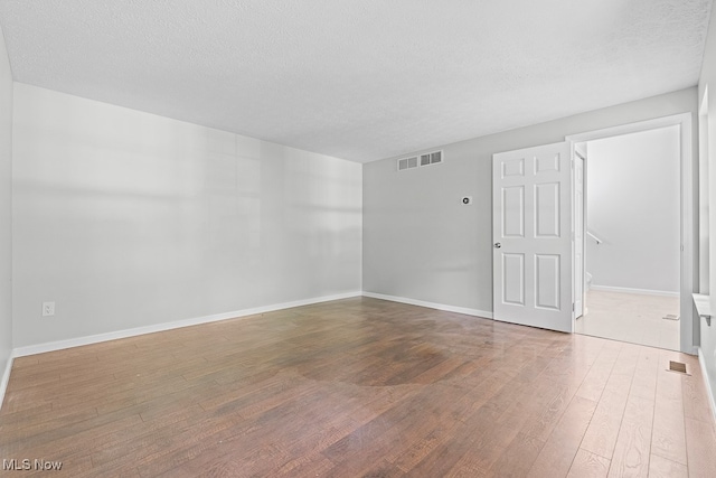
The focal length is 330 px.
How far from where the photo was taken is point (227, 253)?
4246mm

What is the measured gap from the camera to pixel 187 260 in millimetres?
3893

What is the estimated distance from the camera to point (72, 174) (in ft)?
10.3

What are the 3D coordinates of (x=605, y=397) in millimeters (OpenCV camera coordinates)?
(1634, 1048, 2152)

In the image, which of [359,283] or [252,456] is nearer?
[252,456]

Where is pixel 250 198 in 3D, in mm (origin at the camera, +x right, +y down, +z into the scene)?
(-1481, -552, 4477)

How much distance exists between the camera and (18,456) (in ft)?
5.11

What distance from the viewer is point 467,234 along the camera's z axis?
15.0 feet

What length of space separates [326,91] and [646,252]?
6.63 m

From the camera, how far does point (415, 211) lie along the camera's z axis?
5199 mm

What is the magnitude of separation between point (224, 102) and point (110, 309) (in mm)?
2415

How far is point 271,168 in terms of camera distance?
472cm

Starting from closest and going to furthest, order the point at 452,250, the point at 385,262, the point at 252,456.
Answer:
the point at 252,456, the point at 452,250, the point at 385,262

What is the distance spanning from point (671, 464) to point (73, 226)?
4.64 metres

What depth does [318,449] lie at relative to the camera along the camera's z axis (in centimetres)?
161

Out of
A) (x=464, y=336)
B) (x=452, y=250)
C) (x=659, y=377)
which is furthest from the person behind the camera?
(x=452, y=250)

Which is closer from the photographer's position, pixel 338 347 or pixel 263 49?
pixel 263 49

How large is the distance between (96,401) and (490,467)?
2362mm

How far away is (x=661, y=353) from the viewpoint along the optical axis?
2.98 metres

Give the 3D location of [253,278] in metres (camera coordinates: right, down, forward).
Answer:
(-1.44, 0.54, 4.50)

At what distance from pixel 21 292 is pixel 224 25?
2.90 m

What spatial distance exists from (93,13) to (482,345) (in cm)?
392

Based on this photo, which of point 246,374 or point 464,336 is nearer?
point 246,374
